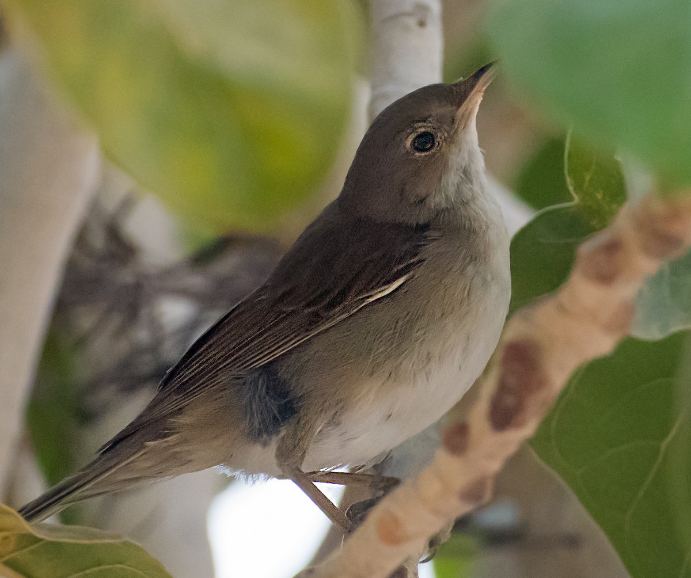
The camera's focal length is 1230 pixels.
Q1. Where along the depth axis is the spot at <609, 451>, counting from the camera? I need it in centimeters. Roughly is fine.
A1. 23 centimetres

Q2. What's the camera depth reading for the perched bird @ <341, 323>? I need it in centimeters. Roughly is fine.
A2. 24 centimetres

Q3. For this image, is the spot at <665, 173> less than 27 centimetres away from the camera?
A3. yes

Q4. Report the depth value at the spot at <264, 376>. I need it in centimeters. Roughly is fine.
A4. 25 centimetres

